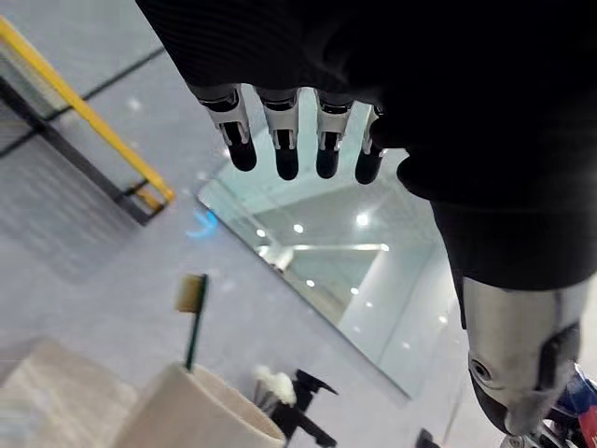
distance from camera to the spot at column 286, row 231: 615 millimeters
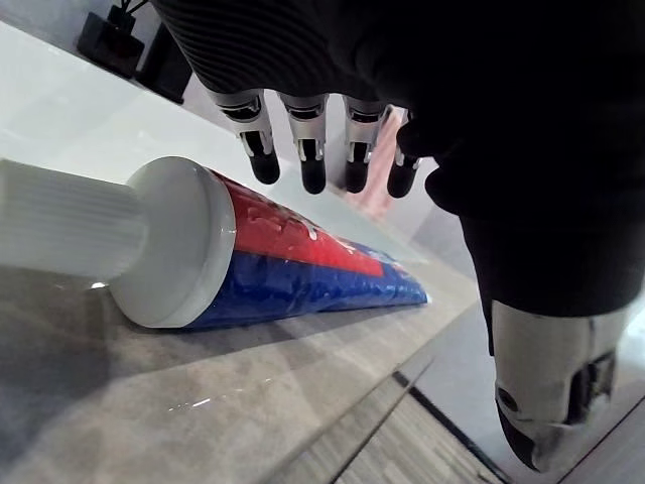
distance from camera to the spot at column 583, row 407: 80 millimeters
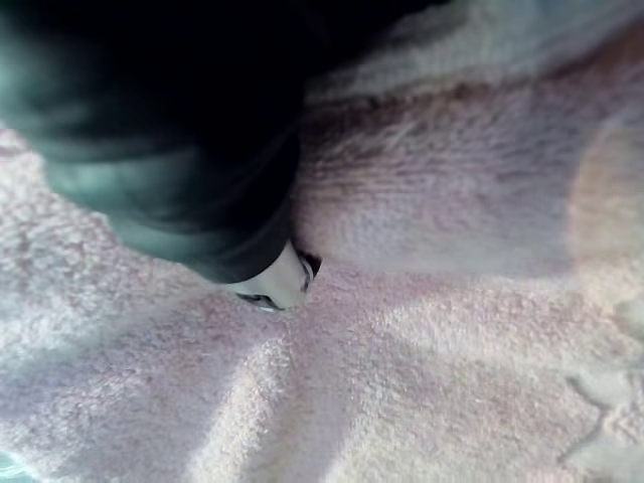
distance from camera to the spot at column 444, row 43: 111 millimeters
